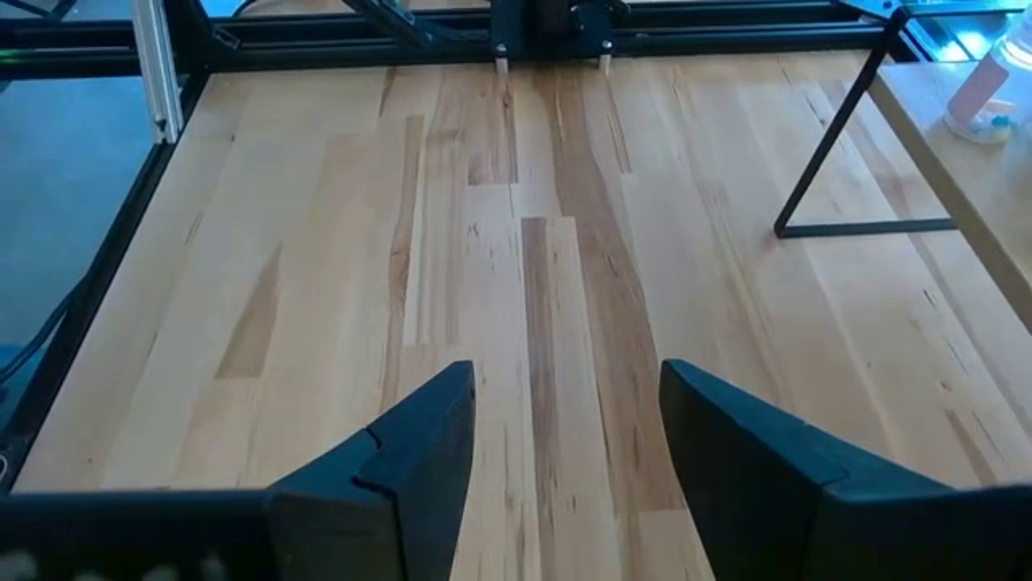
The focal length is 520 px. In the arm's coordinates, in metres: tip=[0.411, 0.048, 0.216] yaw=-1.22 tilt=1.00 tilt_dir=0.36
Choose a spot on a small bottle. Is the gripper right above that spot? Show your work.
Small bottle: at (990, 104)
Spot straight below the gripper: (553, 566)
Gap right in the picture: about 0.214 m
Gap up in the picture: about 0.173 m
Picture right, in the arm's axes = (cos(yaw), sin(yaw)) = (cos(-1.22), sin(-1.22)) = (0.344, -0.939)
Picture up, in the arm's axes = (-sin(yaw), cos(yaw)) = (0.939, 0.344)
Move = gap right * picture right + gap up * picture up = 0.214 * (0.344, -0.939) + 0.173 * (0.939, 0.344) = (0.236, -0.141) m
Target = tip + move = (0.411, 0.048) + (0.236, -0.141) = (0.647, -0.093) m
Distance to move = sqrt(0.236^2 + (-0.141)^2) = 0.275 m
Lined up (within 0.02 m)? 0.275 >= 0.02, so no
